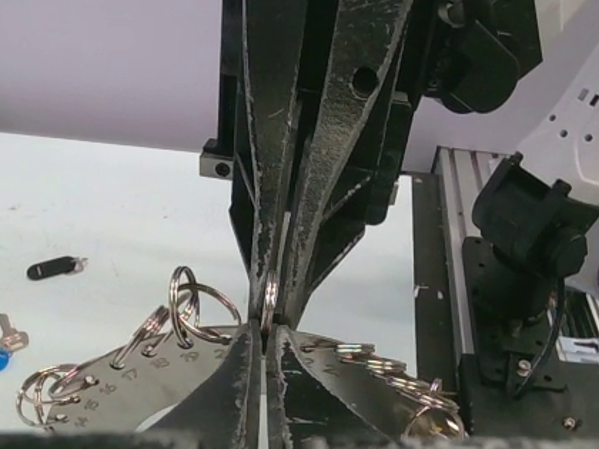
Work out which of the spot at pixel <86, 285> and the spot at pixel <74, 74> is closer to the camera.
the spot at pixel <86, 285>

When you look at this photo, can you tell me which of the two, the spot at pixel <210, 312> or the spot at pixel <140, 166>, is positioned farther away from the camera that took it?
the spot at pixel <140, 166>

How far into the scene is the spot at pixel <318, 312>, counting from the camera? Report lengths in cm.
~52.9 centimeters

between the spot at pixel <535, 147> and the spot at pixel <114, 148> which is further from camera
the spot at pixel <114, 148>

